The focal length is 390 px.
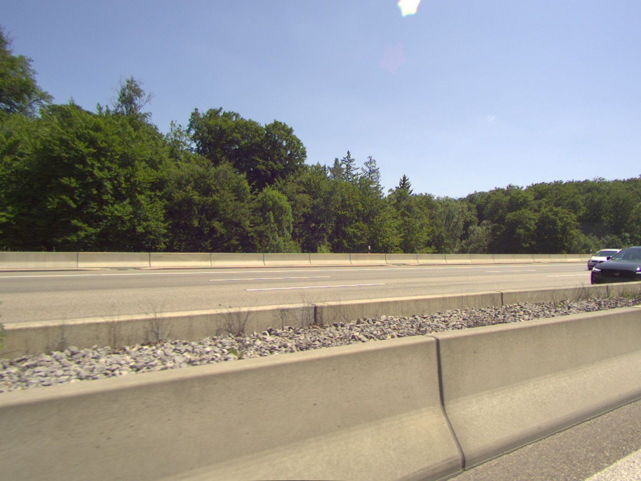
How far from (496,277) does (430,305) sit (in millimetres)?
14622

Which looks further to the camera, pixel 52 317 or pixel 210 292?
pixel 210 292

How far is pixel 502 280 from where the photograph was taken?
1704 centimetres

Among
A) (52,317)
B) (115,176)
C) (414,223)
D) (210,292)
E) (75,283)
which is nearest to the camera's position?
(52,317)

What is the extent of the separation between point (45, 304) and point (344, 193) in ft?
196

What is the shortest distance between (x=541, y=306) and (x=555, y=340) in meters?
2.64

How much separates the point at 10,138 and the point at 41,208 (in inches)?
240

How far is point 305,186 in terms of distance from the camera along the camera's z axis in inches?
2614

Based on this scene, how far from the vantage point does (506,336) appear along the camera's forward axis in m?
3.39

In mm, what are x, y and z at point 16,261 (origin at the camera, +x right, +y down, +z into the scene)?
(-14541, 974, 18118)

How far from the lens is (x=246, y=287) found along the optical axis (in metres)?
12.6

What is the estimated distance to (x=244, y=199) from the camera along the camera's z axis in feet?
132

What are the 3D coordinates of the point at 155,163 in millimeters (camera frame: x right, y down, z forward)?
(-16627, -7461, 38925)

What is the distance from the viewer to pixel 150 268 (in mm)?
19440

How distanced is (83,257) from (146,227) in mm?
17903

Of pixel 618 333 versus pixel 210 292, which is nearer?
pixel 618 333

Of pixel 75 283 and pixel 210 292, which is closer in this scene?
pixel 210 292

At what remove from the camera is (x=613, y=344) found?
4430 mm

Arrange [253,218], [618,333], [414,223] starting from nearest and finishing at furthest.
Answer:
1. [618,333]
2. [253,218]
3. [414,223]

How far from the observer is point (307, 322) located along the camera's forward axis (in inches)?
173

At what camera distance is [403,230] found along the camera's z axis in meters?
73.9

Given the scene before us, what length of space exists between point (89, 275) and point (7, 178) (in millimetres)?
29440

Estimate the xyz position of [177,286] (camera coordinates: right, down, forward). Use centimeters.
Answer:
(-457, 140, 1234)
